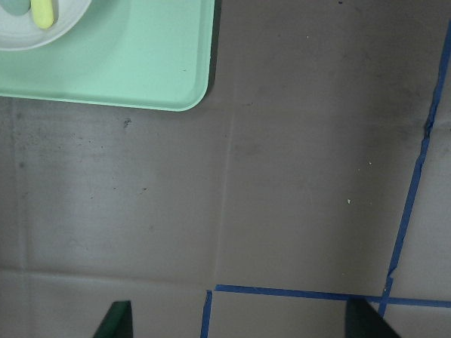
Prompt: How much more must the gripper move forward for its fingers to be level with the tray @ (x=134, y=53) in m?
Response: 0.242

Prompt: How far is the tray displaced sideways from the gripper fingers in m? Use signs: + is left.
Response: +0.097

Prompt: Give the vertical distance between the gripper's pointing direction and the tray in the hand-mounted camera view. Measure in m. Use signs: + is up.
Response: +0.175

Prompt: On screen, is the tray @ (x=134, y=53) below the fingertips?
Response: no

